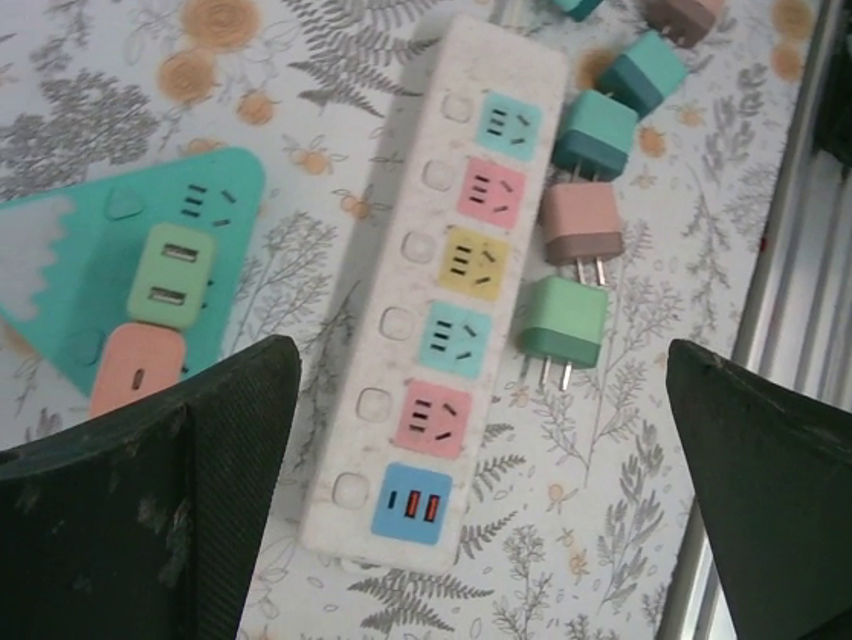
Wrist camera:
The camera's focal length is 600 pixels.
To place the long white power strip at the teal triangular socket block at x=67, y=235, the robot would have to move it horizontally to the left in the image.
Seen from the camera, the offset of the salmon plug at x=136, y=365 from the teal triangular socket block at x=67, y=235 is 5 centimeters right, 5 centimeters down and 3 centimeters back.
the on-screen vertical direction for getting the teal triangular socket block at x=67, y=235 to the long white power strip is down
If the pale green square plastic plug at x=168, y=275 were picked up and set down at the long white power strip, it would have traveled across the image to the right.
